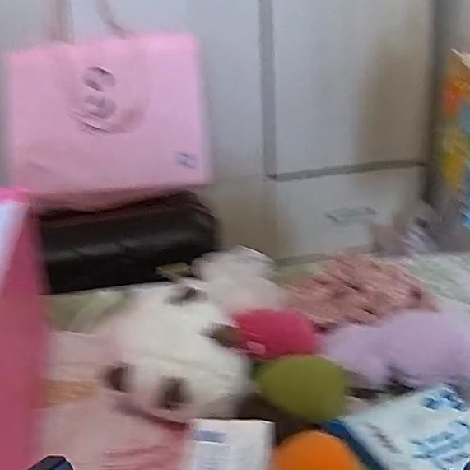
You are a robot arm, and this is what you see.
If the white panda plush at column 175, row 355's image x-coordinate (increasing rightward) were mistakenly reported using the blue wipes pack's, would the value be too small or too large?
=> too large
Reading the scene right to left like a line of text, which comes first, the blue wipes pack or the white panda plush at column 175, row 355?
=> the blue wipes pack
To place a cup beside the pink sponge at column 278, row 332 on the side away from the purple plush at column 414, row 347, should it go right or left of the pink sponge at column 278, row 332 in the image?
=> left
Measuring each object's horizontal distance from the right edge of the image, which is farther, the purple plush at column 414, row 347 or the pink sponge at column 278, row 332?
=> the pink sponge
If the camera turned away from the black case at column 126, row 236 by mistake, from which edge of the view would the black case at column 126, row 236 leave, left or right?
=> left
